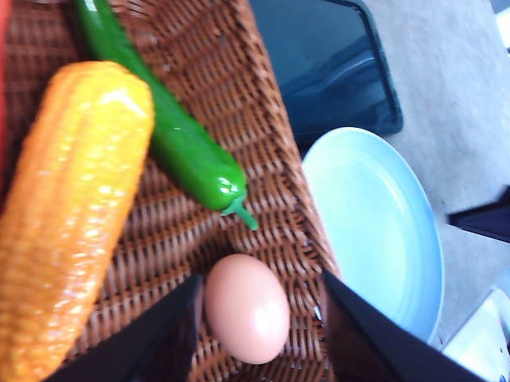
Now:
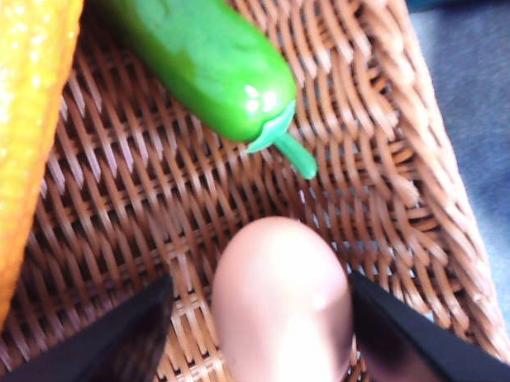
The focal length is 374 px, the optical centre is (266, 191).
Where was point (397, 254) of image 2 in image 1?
[298, 273]
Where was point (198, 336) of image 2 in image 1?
hidden
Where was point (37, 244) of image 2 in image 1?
hidden
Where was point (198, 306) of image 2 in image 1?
hidden
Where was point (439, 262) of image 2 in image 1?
[319, 275]
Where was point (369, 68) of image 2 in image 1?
[282, 176]
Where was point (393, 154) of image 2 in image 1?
[294, 218]
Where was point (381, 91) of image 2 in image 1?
[288, 187]
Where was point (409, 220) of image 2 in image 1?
[303, 253]
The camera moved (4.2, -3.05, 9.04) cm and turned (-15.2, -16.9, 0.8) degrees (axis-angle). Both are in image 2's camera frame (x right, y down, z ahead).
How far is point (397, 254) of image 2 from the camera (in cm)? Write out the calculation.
Match in image 1: (298, 273)
Lens distortion: small
Corrected for the turn = (298, 273) rotated by (15.2, 16.9, -0.8) degrees = (415, 173)
Parallax in y = 173 - 254 = -81 px
Pixels from centre = 173 - 191 = -18 px
Depth = (focal length * move down - pixels from centre * move ahead) / parallax = (374 * (-3.05) - (-18) * 9.04) / (-81) = (-1140.7 - (-162.72)) / (-81) = -977.98 / (-81) = 12.1 cm
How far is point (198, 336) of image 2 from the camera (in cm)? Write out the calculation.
Match in image 1: hidden, so can't triangulate
Depth by eye ≈ 13.4 cm
